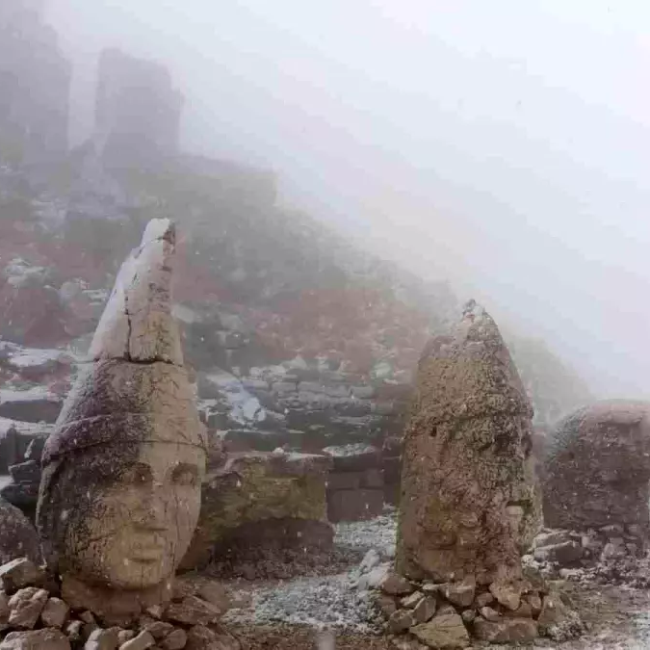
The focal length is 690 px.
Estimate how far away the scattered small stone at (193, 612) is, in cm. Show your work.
Opposite edges: (168, 604), (219, 618)
Real size ~ 26.4 cm
Size in pixels = sqrt((219 - 168)**2 + (618 - 604)**2) = 53 px
Depth = focal length * real size / size in pixels = 690 * 26.4 / 53 = 343.7 cm
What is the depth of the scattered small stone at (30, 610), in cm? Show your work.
Opposite edges: (28, 587), (28, 629)
Real size ~ 19.0 cm
Size in pixels = 629 - 587 = 42 px
Depth = focal length * real size / size in pixels = 690 * 19.0 / 42 = 312.1 cm
